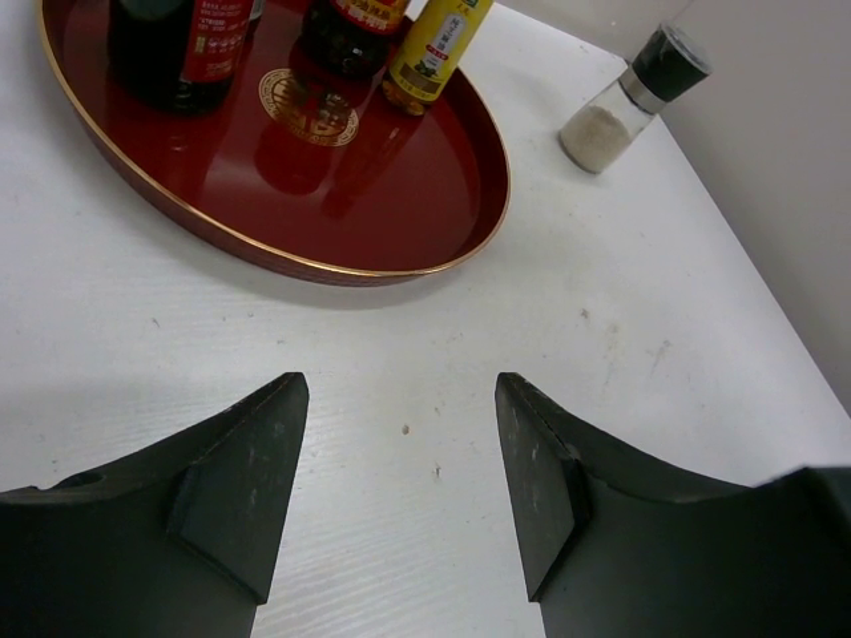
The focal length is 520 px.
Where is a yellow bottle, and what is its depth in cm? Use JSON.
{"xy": [435, 43], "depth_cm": 35.6}
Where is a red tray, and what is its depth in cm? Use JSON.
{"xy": [364, 193], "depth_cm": 33.5}
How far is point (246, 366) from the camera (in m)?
0.245
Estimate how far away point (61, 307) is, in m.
0.216
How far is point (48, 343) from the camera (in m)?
0.207
